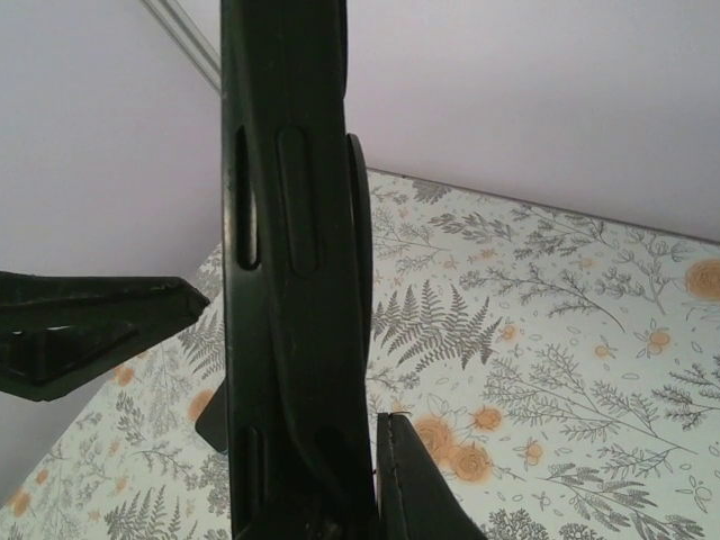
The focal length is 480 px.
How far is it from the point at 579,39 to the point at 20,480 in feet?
2.843

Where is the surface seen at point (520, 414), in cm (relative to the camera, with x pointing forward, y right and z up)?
(39.4, 13.1, -11.8)

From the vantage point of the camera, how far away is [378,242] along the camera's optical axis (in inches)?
23.08

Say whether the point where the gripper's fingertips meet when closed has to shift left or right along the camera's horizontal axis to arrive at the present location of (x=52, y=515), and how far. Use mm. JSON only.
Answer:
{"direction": "left", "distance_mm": 381}

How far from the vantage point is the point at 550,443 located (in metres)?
0.371

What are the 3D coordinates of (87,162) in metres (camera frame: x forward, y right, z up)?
(0.646, -0.371, 0.146)

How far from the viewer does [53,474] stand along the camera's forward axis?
0.628 m

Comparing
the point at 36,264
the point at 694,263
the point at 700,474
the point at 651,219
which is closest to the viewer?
the point at 700,474

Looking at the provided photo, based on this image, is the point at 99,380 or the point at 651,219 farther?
the point at 99,380

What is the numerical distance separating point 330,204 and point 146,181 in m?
0.730

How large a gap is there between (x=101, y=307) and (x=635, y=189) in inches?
16.85

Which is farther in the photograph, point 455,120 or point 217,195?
point 217,195

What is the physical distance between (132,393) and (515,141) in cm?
57.0

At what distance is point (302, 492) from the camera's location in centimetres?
6.5

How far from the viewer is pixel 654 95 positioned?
328mm

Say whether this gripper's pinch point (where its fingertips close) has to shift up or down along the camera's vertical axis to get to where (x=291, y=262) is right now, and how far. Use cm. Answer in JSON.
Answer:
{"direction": "up", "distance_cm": 3.6}

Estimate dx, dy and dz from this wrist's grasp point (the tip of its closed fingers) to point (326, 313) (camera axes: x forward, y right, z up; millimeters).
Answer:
(-34, -4, 29)

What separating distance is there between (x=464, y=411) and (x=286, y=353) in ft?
1.270

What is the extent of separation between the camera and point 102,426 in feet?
2.073

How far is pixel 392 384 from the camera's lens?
0.467 metres

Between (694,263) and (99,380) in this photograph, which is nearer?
(694,263)

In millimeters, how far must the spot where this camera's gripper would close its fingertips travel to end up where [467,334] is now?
379

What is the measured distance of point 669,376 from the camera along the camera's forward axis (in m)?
0.360

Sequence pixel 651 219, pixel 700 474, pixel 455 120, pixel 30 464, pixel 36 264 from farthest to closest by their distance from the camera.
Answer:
pixel 30 464, pixel 36 264, pixel 455 120, pixel 651 219, pixel 700 474

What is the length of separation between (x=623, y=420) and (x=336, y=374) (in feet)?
1.206

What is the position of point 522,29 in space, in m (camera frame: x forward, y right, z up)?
(0.348, 0.116, 0.172)

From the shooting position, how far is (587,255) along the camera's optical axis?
0.447 m
